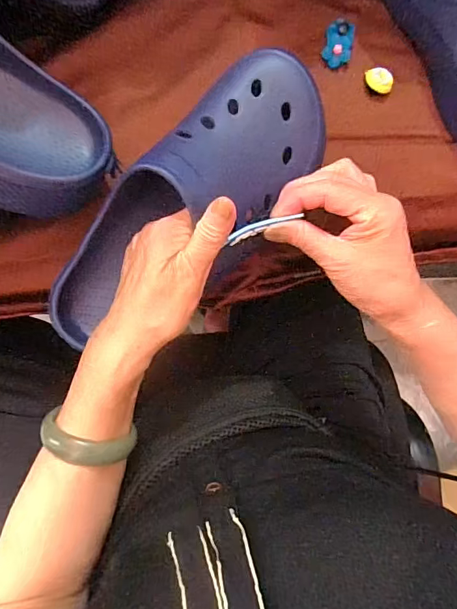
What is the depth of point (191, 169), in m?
0.263
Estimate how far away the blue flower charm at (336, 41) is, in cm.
37.2
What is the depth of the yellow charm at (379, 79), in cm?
37.1
